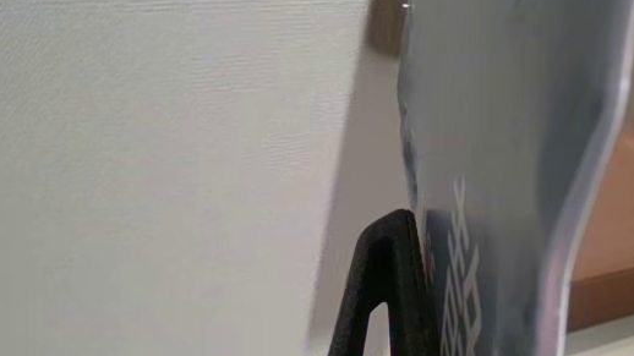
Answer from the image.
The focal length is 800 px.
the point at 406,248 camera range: 11.5 centimeters
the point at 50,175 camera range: 29.9 centimeters
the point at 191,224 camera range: 34.2 centimeters
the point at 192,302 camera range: 36.6 centimeters
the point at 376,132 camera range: 36.2 centimeters
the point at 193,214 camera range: 34.0 centimeters
